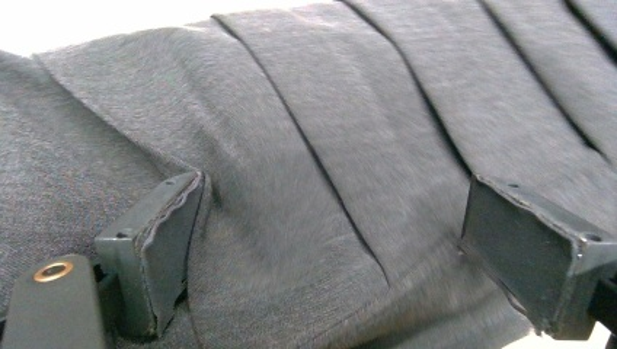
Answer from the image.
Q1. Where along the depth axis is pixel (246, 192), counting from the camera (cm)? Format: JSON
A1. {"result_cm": 10.8}

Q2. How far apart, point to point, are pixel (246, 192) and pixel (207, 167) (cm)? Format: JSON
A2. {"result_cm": 1.7}

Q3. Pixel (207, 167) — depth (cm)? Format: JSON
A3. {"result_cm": 11.1}

